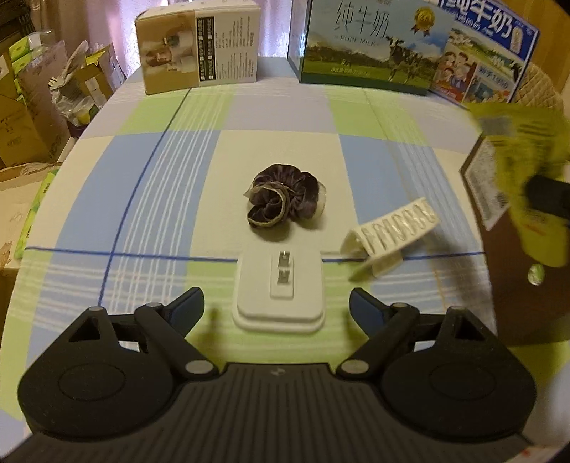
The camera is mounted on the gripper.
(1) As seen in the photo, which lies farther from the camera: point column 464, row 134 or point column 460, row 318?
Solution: Farther: point column 464, row 134
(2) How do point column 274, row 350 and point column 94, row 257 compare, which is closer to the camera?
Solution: Point column 274, row 350.
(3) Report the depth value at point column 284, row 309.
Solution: 163 mm from the camera.
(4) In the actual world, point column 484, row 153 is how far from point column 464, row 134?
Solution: My estimate is 180 mm.
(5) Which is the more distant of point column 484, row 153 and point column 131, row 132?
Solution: Point column 131, row 132, it's more distant.
